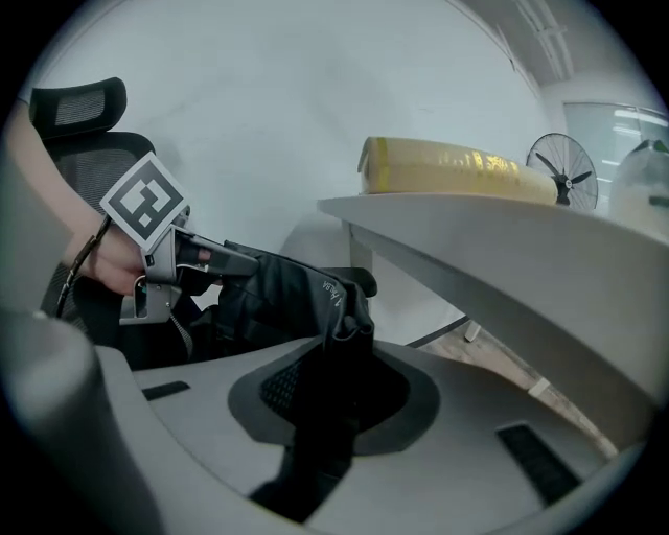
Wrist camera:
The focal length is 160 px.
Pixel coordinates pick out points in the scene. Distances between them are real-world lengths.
d(pixel <272, 148>, pixel <272, 224>) - 19 centimeters
est. distance pixel <285, 137> to pixel <303, 133> - 5 centimeters
pixel <272, 224> depth (from camera) - 39 centimeters
front-most of pixel <411, 318>, pixel <272, 148> - pixel <272, 148>
pixel <411, 318> ↔ pixel <209, 209> distance - 91 centimeters
depth at pixel <387, 120> - 36 centimeters
